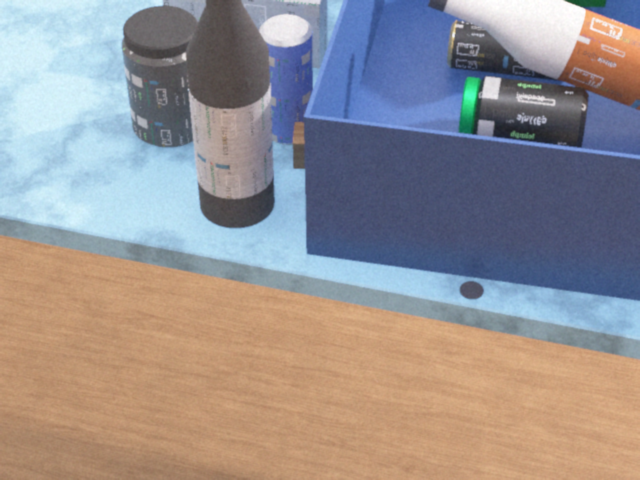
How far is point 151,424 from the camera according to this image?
2.314m

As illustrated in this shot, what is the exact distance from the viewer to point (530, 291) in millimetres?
1234

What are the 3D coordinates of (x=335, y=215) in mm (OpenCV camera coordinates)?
(14, -23, 1228)

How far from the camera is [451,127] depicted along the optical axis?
4.607 feet

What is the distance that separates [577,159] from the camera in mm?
1124

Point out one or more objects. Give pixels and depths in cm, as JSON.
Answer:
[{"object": "jar", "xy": [159, 74], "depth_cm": 131.3}, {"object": "coin", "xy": [471, 290], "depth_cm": 123.3}]

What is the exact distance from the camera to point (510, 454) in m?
2.263

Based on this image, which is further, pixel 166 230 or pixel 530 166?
pixel 166 230

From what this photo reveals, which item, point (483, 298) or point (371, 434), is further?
point (371, 434)

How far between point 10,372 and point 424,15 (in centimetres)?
120.6

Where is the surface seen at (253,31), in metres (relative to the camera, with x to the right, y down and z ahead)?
(-0.059, -0.186, 1.172)

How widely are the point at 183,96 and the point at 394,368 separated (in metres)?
1.163

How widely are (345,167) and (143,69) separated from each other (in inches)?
10.23

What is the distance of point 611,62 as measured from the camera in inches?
51.85

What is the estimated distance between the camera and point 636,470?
7.341ft

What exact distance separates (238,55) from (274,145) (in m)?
0.235

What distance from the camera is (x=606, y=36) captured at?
4.324ft

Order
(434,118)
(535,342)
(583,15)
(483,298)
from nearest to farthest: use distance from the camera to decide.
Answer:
(483,298) < (583,15) < (434,118) < (535,342)
